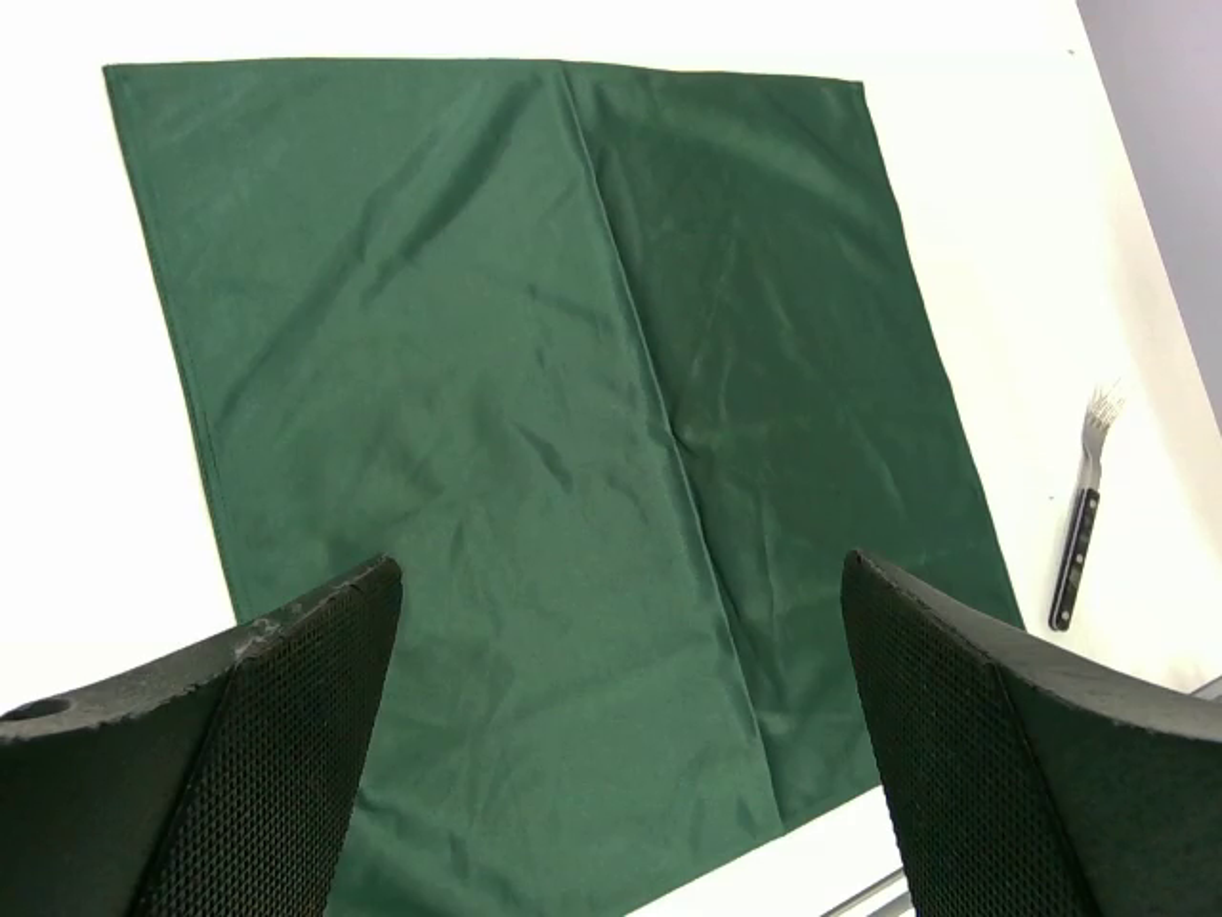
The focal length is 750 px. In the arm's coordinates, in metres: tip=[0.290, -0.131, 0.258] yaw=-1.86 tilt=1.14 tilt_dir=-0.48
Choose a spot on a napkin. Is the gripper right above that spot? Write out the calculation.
Napkin: at (556, 440)
Spot straight below the gripper: (428, 602)
Error right in the picture ~ 0.065 m
Error up in the picture ~ 0.089 m
Picture right, in the arm's axes = (cos(yaw), sin(yaw)) = (cos(-1.86), sin(-1.86)) = (-0.285, -0.958)
Picture up, in the arm's axes = (-sin(yaw), cos(yaw)) = (0.958, -0.285)
Move = error right * picture right + error up * picture up = 0.065 * (-0.285, -0.958) + 0.089 * (0.958, -0.285) = (0.067, -0.088) m
Target = tip + move = (0.290, -0.131) + (0.067, -0.088) = (0.357, -0.219) m
Length of the move = sqrt(0.067**2 + (-0.088)**2) = 0.111 m
Lined up (within 0.02 m)? 0.111 >= 0.02, so no
